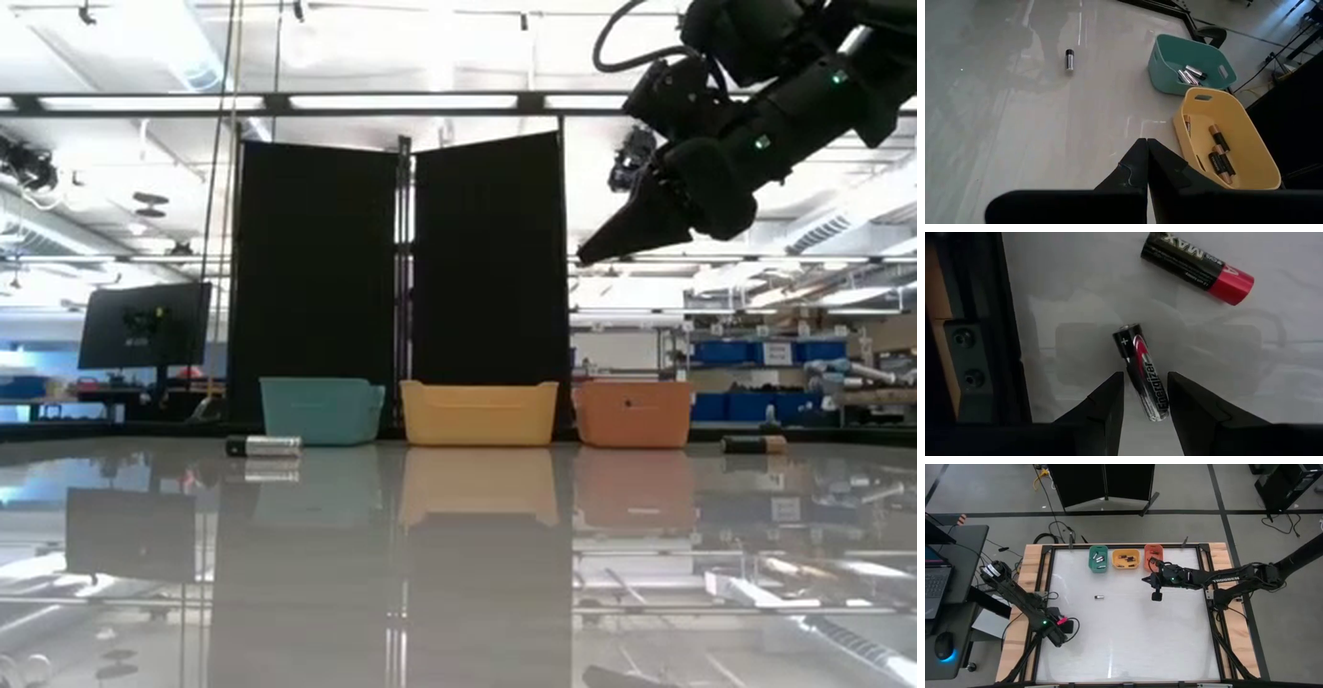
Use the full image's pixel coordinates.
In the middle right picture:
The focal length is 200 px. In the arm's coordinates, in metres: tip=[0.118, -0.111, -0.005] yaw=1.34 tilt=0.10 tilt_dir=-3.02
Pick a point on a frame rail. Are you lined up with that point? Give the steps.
Frame rail: pixel (962, 338)
Going straight down, the gripper lands at: (1144, 381)
Error right in the picture ≈ -0.076 m
Error up in the picture ≈ 0.028 m
Picture right, in the arm's axes = (cos(yaw), sin(yaw)) = (cos(1.34), sin(1.34)) = (0.229, 0.973)
Picture up, in the arm's axes = (-sin(yaw), cos(yaw)) = (-0.973, 0.229)
Move = error right × picture right + error up × picture up = -0.076 × (0.229, 0.973) + 0.028 × (-0.973, 0.229) = (-0.045, -0.068) m
Goal = tip + move = (0.118, -0.111) + (-0.045, -0.068) = (0.073, -0.179) m
Length of the move = √((-0.045)² + (-0.068)²) = 0.082 m
Lined up (within 0.02 m)? 0.082 ≥ 0.02, so no
